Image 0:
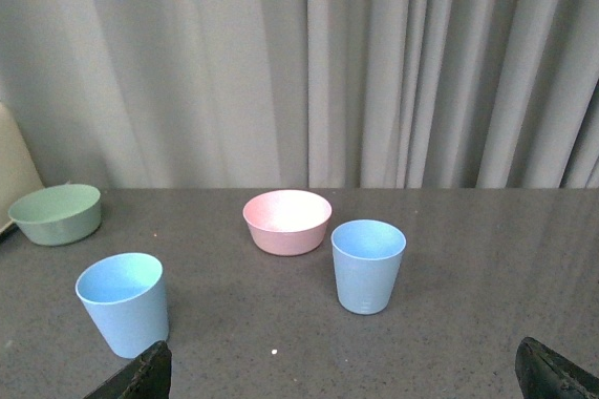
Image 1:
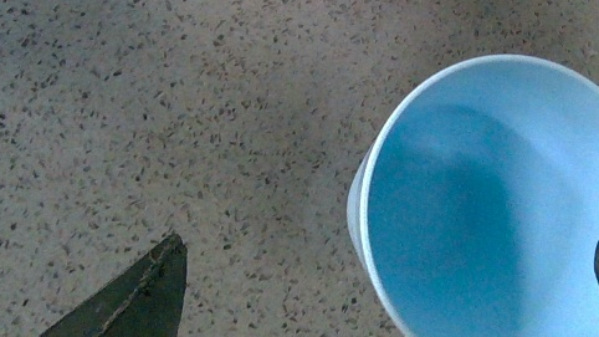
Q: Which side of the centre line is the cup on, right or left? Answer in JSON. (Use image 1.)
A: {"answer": "right"}
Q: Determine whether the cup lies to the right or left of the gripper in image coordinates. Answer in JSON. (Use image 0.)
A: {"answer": "left"}
